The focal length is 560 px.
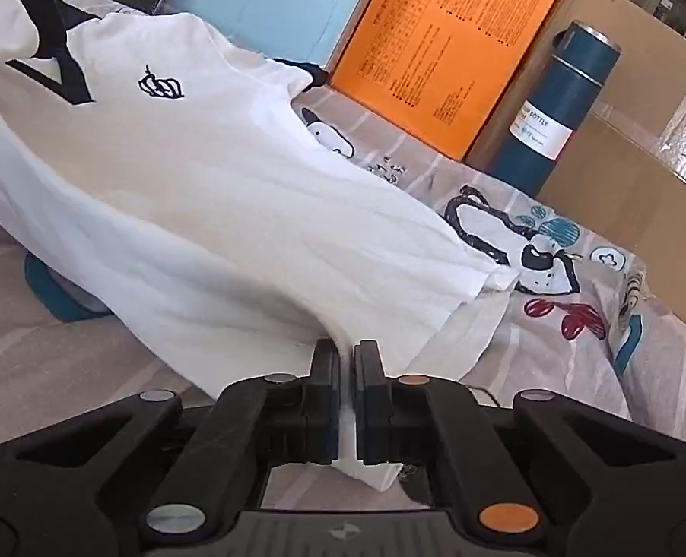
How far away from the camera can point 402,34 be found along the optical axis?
657 mm

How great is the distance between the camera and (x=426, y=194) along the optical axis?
0.490 meters

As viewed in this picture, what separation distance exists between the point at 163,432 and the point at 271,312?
90 millimetres

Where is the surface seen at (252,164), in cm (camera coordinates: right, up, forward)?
(-6.2, 7.8, 38.1)

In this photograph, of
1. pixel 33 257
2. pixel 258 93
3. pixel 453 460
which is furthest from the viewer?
pixel 258 93

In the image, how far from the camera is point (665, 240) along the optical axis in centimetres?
61.9

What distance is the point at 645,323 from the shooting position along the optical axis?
0.342 metres

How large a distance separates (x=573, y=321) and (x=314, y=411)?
0.995 feet

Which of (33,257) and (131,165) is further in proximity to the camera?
(131,165)

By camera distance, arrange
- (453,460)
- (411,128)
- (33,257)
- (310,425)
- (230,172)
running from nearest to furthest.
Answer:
(453,460) → (310,425) → (33,257) → (230,172) → (411,128)

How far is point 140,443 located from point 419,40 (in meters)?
0.670

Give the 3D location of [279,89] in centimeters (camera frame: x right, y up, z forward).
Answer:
(-5.6, 16.6, 47.8)

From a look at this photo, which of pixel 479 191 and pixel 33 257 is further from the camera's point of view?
pixel 479 191

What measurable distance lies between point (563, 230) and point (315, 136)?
10.47 inches

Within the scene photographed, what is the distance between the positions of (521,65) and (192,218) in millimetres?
493

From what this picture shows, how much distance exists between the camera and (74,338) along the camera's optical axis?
0.201 metres

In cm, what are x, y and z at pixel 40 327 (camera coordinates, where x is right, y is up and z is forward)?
(-11.7, -2.2, 19.8)

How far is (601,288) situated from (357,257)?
0.200 meters

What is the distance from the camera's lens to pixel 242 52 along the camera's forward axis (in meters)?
0.494

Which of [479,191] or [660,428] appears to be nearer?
[660,428]

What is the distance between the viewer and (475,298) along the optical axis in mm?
348

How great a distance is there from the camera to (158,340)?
181 millimetres

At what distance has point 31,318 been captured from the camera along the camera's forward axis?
19.9 cm
